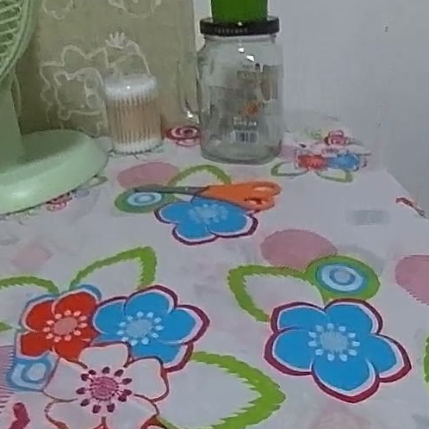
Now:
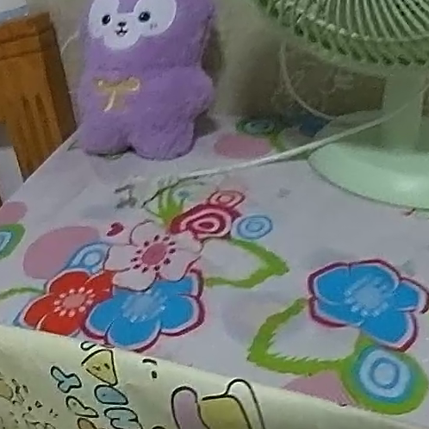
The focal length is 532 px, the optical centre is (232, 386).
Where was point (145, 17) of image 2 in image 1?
out of view
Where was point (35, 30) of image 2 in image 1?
out of view
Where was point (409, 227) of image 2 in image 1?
out of view
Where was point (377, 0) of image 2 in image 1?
out of view
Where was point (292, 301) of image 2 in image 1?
out of view
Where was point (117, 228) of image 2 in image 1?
out of view
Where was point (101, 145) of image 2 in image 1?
out of view
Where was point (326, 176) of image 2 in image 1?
out of view
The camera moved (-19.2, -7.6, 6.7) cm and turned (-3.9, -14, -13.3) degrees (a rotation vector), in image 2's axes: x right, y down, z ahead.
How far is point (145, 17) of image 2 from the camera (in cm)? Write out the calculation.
In image 1: out of view, so can't triangulate
Depth ≈ 37.8 cm
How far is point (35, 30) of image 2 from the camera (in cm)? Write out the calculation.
In image 1: out of view, so can't triangulate
Depth ≈ 42.6 cm
